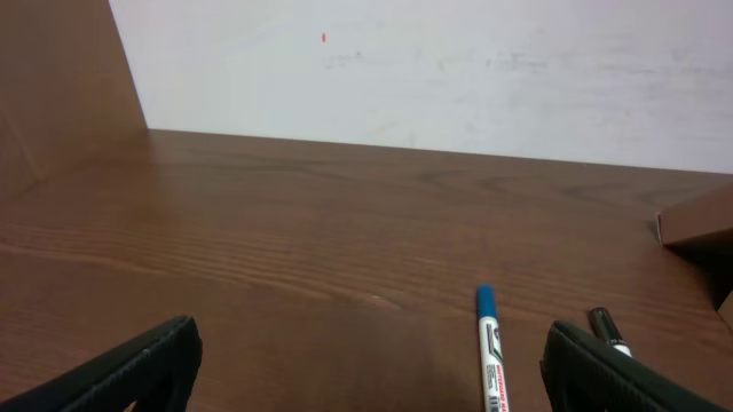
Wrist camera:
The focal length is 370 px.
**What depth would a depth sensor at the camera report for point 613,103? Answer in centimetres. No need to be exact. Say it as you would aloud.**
fifty-three centimetres

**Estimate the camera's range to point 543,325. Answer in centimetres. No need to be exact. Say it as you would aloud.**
thirty-one centimetres

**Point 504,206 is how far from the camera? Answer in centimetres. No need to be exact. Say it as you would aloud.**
forty-seven centimetres

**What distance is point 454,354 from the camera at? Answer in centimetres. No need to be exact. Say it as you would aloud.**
twenty-nine centimetres

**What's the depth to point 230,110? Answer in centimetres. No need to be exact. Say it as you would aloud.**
sixty-seven centimetres

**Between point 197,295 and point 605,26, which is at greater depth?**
point 605,26

